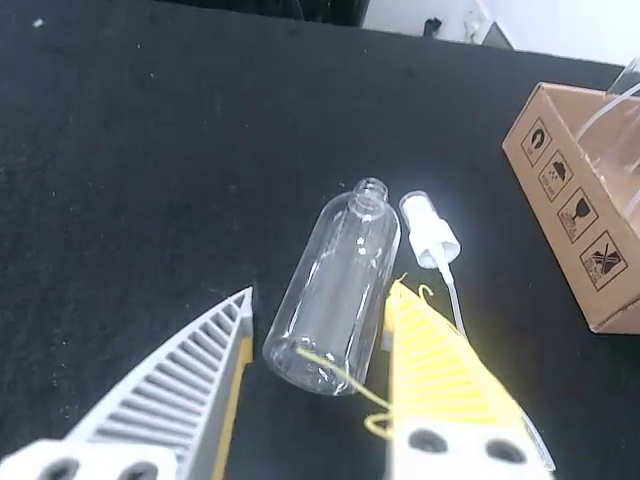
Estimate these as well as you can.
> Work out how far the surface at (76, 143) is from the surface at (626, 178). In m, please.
0.384 meters
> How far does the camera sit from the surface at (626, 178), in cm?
33.6 centimeters
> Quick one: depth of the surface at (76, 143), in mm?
286 millimeters
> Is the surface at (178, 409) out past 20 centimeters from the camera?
no
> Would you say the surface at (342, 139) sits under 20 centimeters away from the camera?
no
